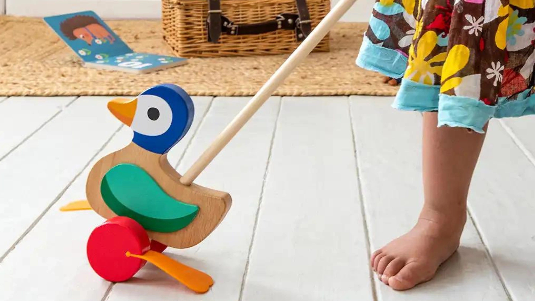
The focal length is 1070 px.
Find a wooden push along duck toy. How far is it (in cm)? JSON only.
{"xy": [150, 193], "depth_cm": 133.2}
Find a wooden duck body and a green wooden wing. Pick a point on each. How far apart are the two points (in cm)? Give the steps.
Wooden duck body: pixel (170, 186), depth ≈ 132.7 cm
Green wooden wing: pixel (144, 200), depth ≈ 133.4 cm
Difference in the image plane ≈ 3.7 cm
Depth difference = 133.4 − 132.7 = 0.7 cm
Total distance = √(difference in the image plane² + depth difference²) = √(3.7² + 0.7²) = 3.8 cm
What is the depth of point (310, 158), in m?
1.77
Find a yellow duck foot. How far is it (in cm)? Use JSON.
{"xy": [178, 271], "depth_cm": 132.1}
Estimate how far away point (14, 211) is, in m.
1.53
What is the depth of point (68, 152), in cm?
179.3
